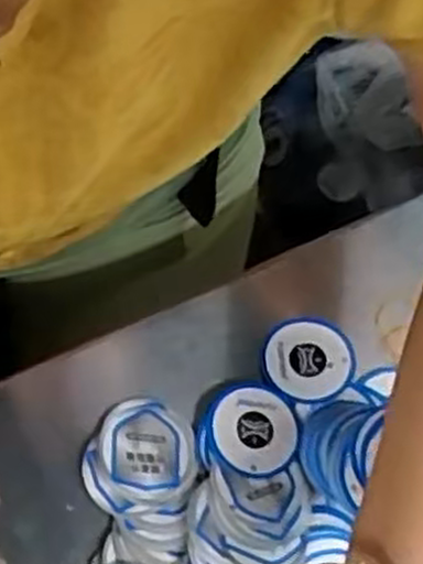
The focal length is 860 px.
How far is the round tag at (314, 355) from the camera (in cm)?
47.3
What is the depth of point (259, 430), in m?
0.45
